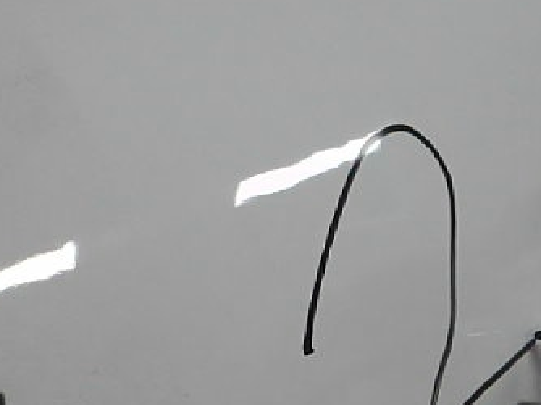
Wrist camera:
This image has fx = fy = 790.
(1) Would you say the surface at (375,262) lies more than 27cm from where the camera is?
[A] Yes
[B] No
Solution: [A]
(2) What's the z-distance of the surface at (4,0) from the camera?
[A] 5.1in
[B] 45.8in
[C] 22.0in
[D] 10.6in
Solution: [D]
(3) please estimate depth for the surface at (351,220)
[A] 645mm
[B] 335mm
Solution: [B]
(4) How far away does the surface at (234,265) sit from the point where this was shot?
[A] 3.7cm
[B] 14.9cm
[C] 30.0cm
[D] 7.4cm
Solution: [C]
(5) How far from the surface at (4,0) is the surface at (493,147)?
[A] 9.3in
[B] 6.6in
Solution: [A]
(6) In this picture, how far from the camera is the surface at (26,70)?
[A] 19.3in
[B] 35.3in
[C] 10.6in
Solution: [C]
